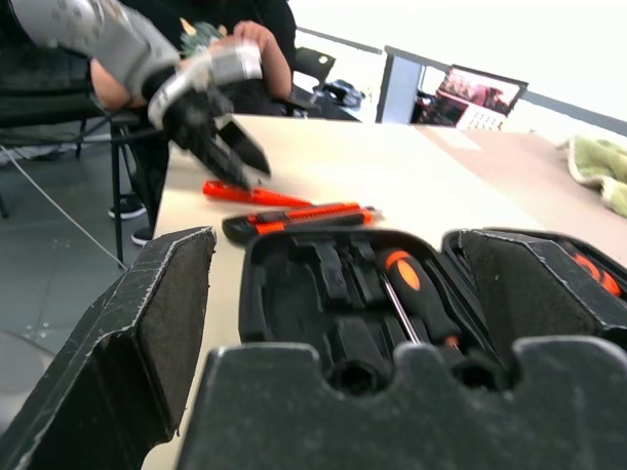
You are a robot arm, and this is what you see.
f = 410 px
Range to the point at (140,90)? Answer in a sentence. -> The point at (140,90) has a depth from the camera of 37.6 centimeters.
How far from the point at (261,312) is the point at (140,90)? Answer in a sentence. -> The direct distance between the point at (140,90) and the point at (261,312) works out to 26.6 centimeters.
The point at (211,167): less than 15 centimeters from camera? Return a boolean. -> false
